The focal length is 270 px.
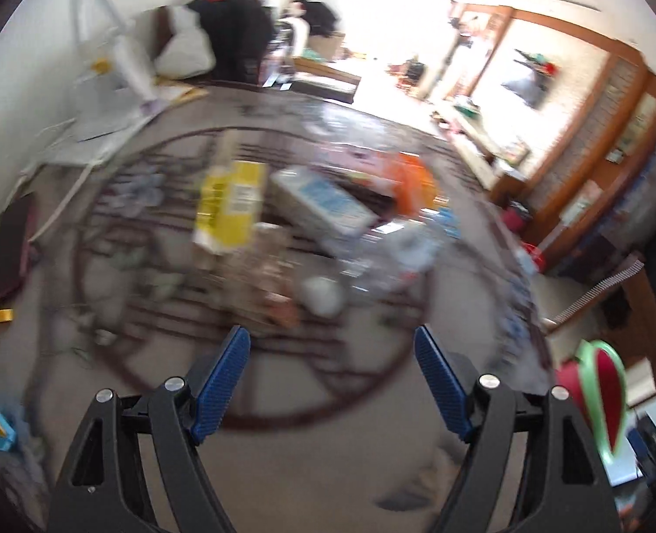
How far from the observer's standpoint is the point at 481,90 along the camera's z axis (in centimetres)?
273.2

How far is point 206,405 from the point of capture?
0.223 feet

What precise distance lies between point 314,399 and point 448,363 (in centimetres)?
14.3

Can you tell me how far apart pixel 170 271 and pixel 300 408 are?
166mm

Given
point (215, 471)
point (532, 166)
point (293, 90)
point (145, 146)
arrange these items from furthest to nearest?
point (532, 166), point (293, 90), point (145, 146), point (215, 471)

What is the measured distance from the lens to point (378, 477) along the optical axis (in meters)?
0.166

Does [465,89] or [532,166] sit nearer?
[532,166]

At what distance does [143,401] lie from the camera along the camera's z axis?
0.211 feet

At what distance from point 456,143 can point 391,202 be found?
3.147 meters

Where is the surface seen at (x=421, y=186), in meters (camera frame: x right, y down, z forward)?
(0.120, -0.102, 0.321)

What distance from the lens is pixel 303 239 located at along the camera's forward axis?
288mm

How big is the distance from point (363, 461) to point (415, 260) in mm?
190

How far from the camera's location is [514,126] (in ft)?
7.338

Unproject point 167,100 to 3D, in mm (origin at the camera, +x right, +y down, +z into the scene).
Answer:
(-315, -319, 378)

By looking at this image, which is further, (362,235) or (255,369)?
(362,235)

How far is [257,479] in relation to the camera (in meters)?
0.145

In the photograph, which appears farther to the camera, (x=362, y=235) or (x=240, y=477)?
(x=362, y=235)

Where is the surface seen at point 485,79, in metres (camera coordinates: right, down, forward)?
(2.225, -2.641, 2.643)

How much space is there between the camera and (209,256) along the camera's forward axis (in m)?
0.204

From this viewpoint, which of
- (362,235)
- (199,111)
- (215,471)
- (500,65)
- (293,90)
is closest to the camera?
(215,471)

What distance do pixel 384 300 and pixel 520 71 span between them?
3.590 m

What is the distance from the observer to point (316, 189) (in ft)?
0.931

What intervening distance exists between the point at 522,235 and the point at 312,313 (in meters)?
2.637
